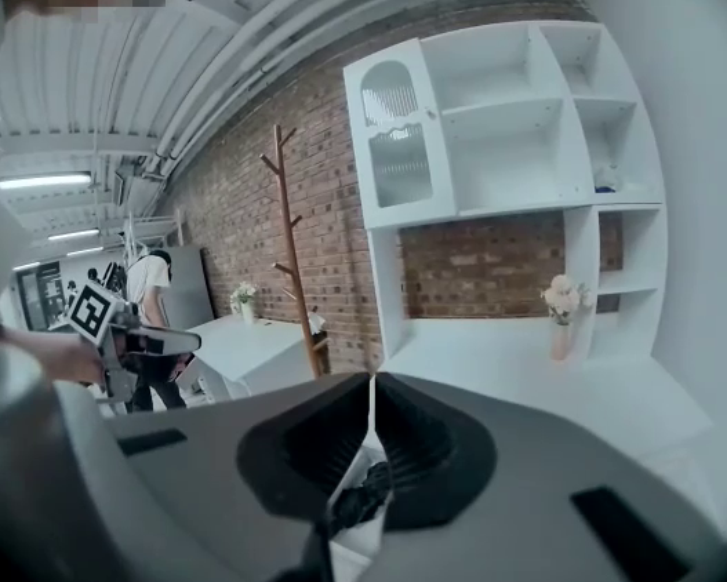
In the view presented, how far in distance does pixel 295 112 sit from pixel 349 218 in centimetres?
83.3

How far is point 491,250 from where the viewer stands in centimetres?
78.7

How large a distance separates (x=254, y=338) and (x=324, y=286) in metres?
0.579

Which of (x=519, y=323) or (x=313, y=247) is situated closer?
(x=519, y=323)

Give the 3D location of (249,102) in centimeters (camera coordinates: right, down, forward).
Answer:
(-95.7, -151.3, 117.1)

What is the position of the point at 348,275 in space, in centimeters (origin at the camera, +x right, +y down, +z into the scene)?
(-8.5, -8.8, 115.6)

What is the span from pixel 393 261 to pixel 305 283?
0.686 m

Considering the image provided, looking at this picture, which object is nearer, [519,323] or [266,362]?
[519,323]

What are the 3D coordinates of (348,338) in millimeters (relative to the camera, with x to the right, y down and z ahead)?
(-93, 295, 1285)

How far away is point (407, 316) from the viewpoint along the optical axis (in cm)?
105.2

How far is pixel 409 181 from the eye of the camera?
57.6 centimetres

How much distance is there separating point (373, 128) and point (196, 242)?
2464mm

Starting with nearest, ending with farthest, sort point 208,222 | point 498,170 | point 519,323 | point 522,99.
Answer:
point 522,99 < point 498,170 < point 519,323 < point 208,222

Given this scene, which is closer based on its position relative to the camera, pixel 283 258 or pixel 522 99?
pixel 522 99

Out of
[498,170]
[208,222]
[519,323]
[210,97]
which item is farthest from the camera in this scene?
[208,222]

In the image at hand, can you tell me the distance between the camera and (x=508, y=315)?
82.5cm

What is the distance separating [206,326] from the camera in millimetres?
1638

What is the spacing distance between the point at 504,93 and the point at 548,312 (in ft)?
3.067

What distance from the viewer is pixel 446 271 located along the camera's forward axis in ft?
2.956

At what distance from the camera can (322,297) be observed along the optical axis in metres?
1.290

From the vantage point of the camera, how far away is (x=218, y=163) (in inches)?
59.13

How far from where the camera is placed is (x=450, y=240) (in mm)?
853

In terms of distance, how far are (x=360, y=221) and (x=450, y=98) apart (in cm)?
70.6
